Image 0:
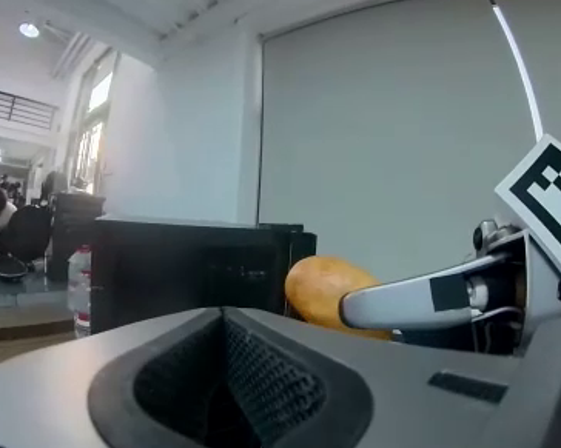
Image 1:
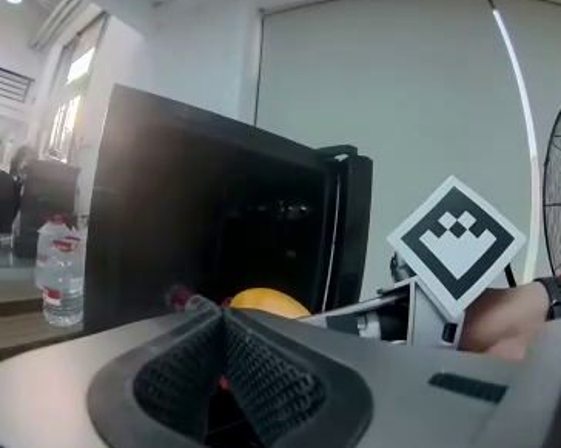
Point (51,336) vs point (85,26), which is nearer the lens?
point (51,336)
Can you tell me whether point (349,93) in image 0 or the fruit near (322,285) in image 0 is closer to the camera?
fruit near (322,285) in image 0
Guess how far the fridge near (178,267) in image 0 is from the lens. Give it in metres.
0.40
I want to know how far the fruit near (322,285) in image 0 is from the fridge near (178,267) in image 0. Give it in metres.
0.31
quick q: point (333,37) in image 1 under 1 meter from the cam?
no
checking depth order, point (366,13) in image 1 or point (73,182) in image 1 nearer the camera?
point (366,13) in image 1
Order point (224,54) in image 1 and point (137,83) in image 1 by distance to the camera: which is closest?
point (224,54) in image 1
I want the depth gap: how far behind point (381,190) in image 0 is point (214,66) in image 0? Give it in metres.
0.27
